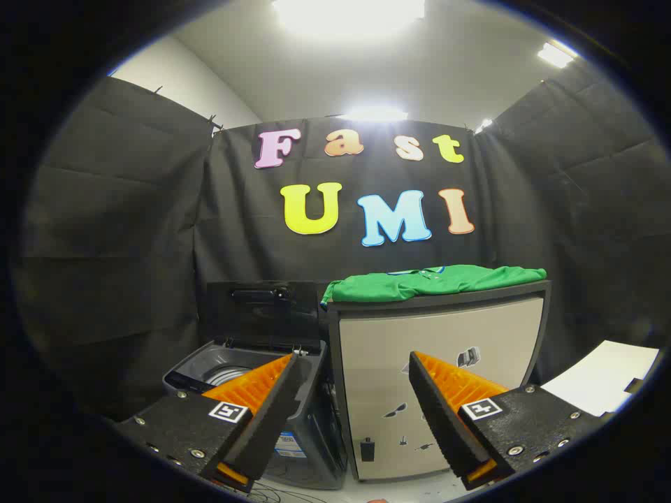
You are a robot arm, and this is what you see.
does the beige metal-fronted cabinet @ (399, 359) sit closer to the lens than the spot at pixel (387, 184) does yes
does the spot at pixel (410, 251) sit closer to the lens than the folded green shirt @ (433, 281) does no
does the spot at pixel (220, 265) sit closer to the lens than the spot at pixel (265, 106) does yes
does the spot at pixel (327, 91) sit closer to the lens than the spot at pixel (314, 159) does no
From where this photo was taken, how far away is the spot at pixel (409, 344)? 30.2 centimetres from the camera.
